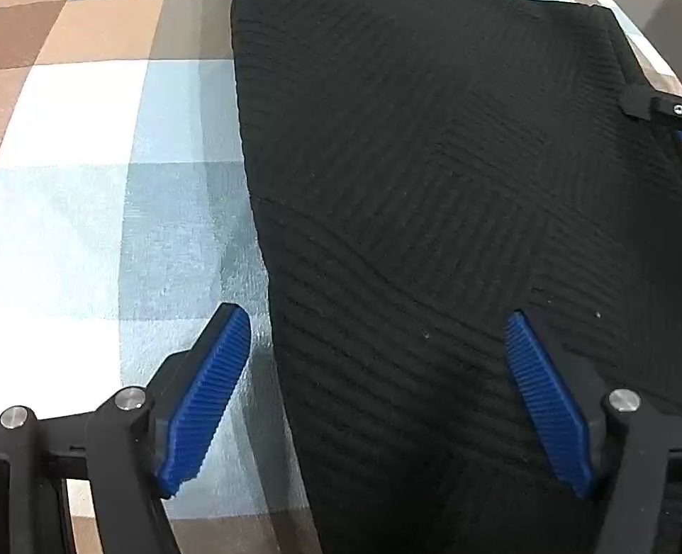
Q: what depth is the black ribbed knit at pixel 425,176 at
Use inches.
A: 7.2 in.
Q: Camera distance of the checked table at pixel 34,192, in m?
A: 0.165 m.
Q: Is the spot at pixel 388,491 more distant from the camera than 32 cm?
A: No.
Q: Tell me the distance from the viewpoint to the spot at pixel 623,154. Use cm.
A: 24.0 cm.
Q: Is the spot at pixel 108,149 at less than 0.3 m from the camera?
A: Yes.
